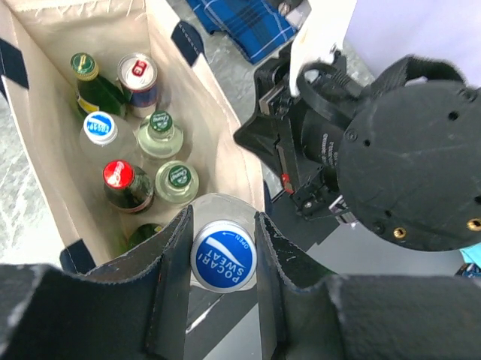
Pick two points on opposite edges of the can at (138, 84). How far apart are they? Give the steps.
Physical span: about 5.1 cm
Endpoints: (122, 90), (156, 79)
Span in the image = sqrt((156 - 122)^2 + (90 - 79)^2) = 36 px
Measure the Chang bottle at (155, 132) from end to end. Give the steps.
Physical span: about 6.3 cm
Endpoints: (145, 120), (174, 154)
Span in the image = sqrt((174 - 145)^2 + (154 - 120)^2) = 45 px
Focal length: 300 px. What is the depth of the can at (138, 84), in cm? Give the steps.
Depth = focal length * physical span / span in the image = 300 * 5.1 / 36 = 42.5 cm
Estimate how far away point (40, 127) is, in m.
0.261
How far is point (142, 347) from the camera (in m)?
0.069
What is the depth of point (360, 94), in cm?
16.8
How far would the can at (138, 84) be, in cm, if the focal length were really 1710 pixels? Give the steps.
Depth = focal length * physical span / span in the image = 1710 * 5.1 / 36 = 242.2 cm
